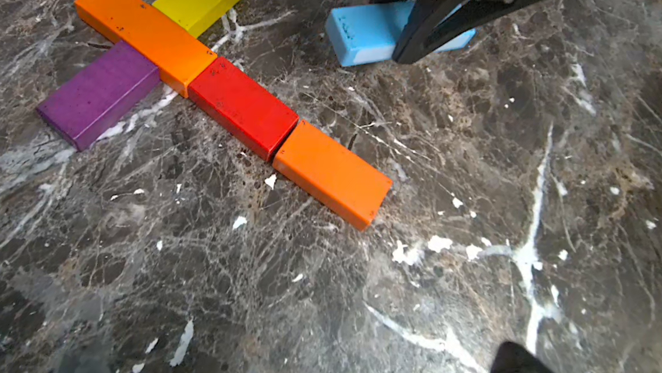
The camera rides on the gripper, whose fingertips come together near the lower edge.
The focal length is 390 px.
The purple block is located 172 mm from the end effector's fingertips.
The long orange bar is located 198 mm from the end effector's fingertips.
